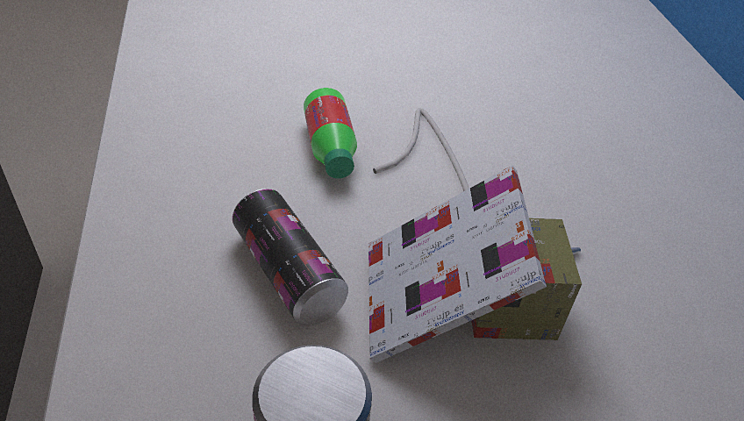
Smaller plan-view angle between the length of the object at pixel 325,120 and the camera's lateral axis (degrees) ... 79°
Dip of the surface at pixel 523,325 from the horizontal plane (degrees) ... 90°
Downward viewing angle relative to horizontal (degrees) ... 44°
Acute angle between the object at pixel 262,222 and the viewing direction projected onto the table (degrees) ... 35°
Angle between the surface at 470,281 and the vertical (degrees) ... 48°
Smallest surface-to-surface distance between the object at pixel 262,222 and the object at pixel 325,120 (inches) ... 2.7 inches
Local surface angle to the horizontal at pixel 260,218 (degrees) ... 27°
